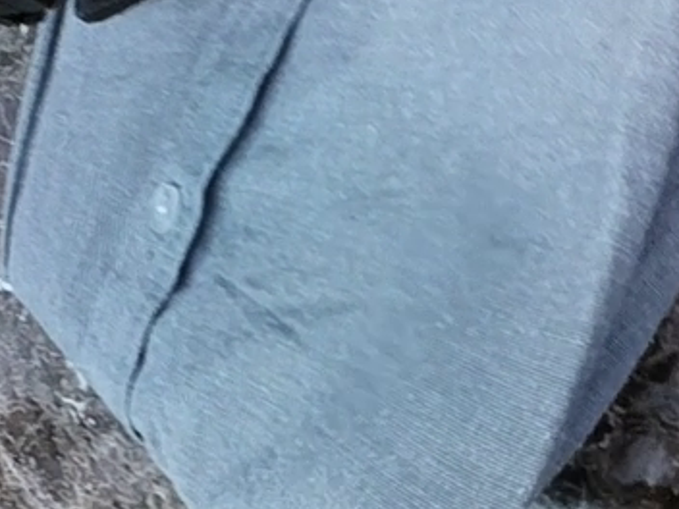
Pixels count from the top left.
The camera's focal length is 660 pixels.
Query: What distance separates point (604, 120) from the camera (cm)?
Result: About 11.0 centimetres.
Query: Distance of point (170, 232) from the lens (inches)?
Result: About 7.2 inches.
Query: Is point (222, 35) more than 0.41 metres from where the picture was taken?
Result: No.
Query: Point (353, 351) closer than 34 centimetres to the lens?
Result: Yes.
